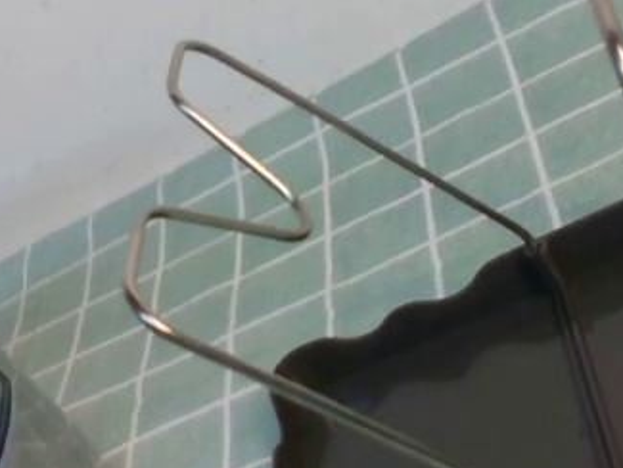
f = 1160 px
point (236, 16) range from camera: 61.2 centimetres
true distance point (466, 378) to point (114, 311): 23.0 centimetres
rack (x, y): (378, 436)
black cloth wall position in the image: not in this picture
